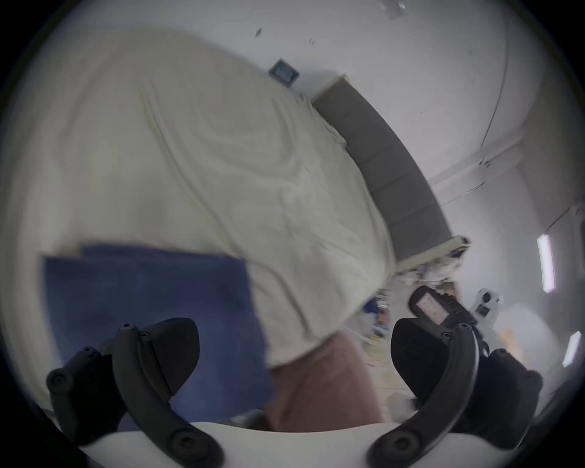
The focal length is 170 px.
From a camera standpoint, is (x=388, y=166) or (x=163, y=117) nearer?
(x=163, y=117)

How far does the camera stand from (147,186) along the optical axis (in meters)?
0.162

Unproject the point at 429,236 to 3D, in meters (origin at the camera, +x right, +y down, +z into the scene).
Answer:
(0.556, 0.008, 0.568)

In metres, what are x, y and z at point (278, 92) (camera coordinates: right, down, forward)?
(-0.067, -0.641, 0.610)

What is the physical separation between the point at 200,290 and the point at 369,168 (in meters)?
0.820

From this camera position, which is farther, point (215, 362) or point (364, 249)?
point (364, 249)

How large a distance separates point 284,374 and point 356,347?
0.164 meters

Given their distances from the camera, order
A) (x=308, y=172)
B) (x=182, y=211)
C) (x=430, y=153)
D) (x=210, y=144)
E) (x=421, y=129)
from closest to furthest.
1. (x=182, y=211)
2. (x=210, y=144)
3. (x=308, y=172)
4. (x=421, y=129)
5. (x=430, y=153)

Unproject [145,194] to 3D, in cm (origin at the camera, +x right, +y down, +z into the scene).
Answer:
(-17.9, -4.8, 15.8)

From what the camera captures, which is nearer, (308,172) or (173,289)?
(173,289)

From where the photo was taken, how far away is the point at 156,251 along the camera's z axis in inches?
5.88

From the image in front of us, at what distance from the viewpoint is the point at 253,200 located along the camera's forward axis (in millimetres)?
287

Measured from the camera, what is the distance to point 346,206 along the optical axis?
0.555 m

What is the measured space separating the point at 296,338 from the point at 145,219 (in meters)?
0.271

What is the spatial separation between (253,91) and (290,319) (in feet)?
2.173

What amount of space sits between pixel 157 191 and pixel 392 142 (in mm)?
881

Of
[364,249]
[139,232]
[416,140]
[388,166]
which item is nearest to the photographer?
[139,232]

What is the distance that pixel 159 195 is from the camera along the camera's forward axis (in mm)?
173

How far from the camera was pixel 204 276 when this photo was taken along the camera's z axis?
18.0 centimetres

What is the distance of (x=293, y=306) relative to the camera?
0.265 meters

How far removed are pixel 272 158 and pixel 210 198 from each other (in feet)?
0.646

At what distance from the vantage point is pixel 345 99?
2.612ft

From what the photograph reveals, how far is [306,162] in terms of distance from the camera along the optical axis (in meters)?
0.468
